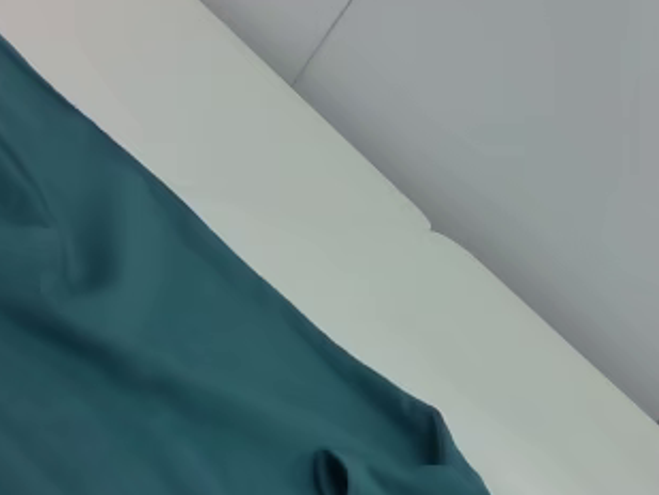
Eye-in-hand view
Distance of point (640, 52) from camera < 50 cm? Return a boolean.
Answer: False
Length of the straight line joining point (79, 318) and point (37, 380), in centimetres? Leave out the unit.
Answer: 3.9
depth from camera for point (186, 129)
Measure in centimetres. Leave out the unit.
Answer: 73.4
